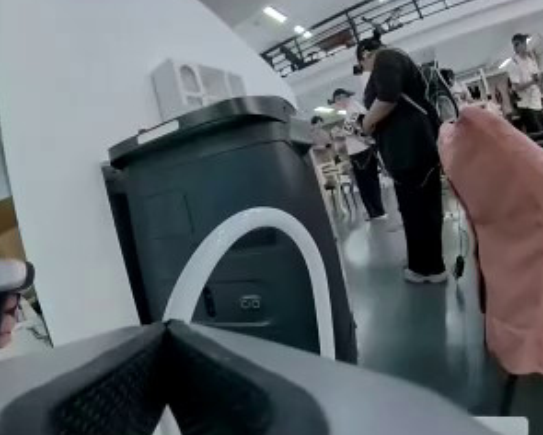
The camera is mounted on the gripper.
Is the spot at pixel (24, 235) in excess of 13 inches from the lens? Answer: yes
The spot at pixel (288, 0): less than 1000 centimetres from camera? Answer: yes
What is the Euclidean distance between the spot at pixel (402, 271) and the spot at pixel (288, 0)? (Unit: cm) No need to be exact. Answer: about 546 centimetres
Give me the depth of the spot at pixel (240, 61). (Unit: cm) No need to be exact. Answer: about 289 centimetres
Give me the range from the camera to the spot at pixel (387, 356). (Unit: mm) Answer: about 1169 millimetres
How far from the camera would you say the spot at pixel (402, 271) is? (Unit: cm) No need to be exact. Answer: about 194 centimetres
